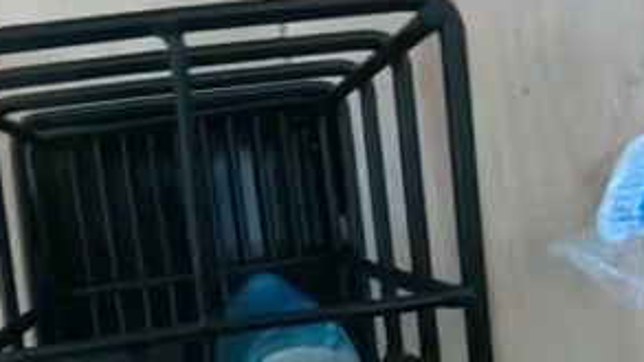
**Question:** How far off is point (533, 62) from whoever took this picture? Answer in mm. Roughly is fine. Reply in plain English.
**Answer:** 203 millimetres from the camera.

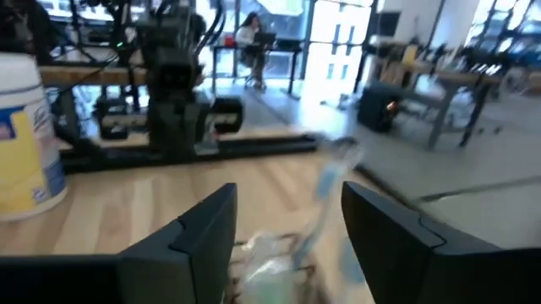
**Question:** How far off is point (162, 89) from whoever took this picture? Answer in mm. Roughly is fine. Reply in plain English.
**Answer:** 347 millimetres from the camera.

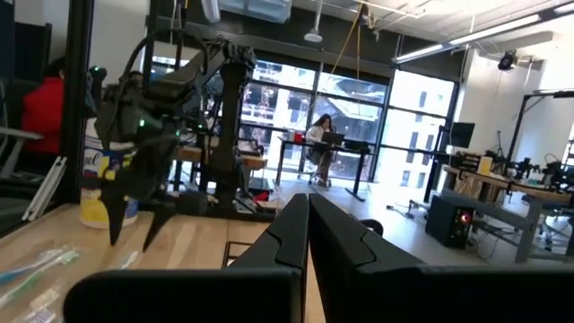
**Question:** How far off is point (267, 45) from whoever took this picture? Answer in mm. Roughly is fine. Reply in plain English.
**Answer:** 4226 millimetres from the camera.

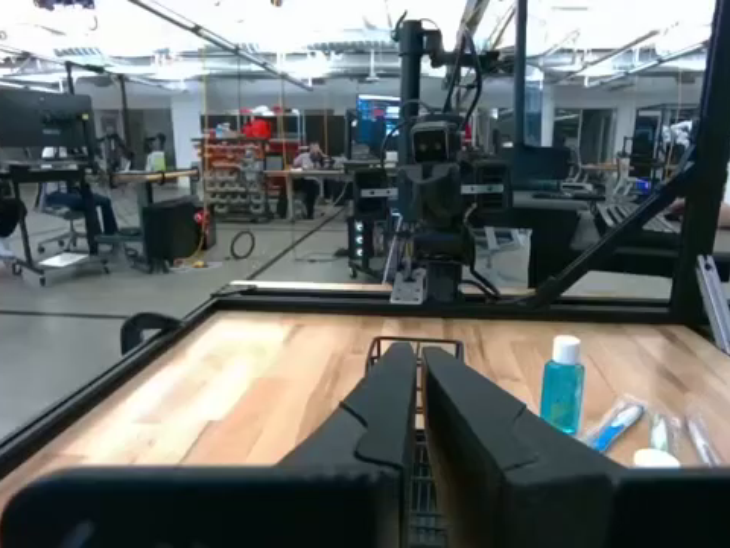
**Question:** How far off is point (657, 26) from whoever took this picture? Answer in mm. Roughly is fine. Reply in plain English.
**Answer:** 3462 millimetres from the camera.

